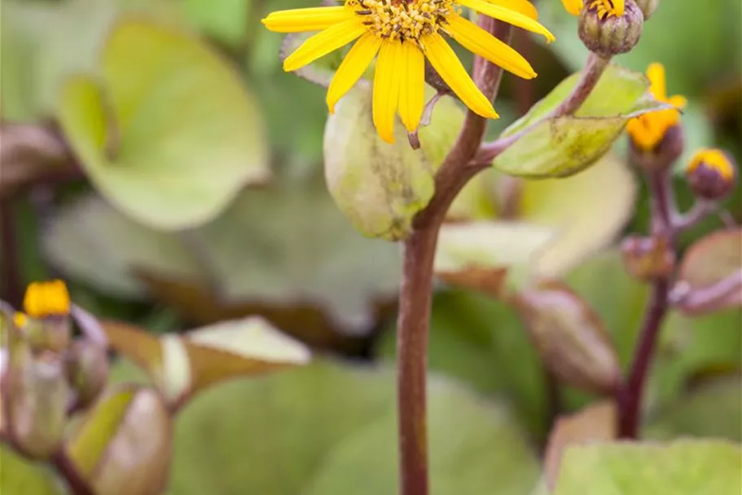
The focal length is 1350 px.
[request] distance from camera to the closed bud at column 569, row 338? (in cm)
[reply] That's 39.8cm.
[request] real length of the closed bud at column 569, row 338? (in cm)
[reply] Roughly 3.9cm at its longest.
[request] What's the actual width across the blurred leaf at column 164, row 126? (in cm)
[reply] Just about 7.2cm.
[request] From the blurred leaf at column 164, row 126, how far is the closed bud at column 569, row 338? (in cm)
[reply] Straight line: 20.2cm.
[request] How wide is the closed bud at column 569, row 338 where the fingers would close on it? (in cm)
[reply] That'd be about 2.1cm.
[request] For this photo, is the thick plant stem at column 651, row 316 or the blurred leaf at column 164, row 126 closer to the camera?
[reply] The thick plant stem is nearer.
